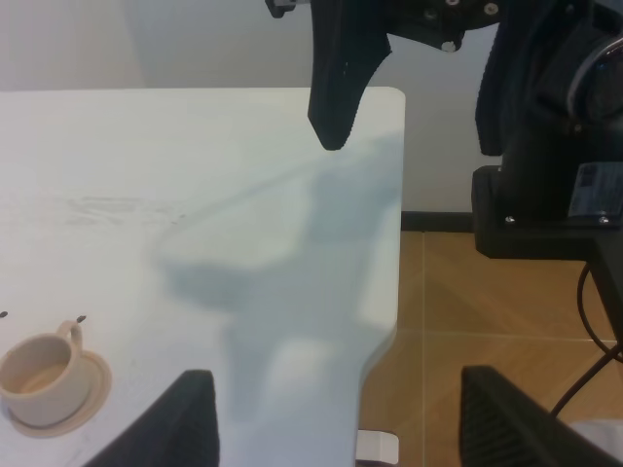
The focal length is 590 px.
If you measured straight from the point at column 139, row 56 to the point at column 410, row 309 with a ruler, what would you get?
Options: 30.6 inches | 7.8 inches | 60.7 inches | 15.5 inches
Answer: 30.6 inches
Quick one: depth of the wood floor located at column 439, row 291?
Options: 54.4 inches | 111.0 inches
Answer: 54.4 inches
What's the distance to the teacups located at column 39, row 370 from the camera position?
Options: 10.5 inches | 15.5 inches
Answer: 15.5 inches
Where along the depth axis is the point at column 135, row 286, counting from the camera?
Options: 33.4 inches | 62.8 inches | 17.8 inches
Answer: 17.8 inches
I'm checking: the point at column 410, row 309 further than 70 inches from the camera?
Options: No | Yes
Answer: No
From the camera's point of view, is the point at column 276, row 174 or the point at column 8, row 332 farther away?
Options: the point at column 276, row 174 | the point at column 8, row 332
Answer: the point at column 276, row 174
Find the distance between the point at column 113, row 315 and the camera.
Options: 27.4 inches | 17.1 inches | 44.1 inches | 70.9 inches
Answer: 17.1 inches
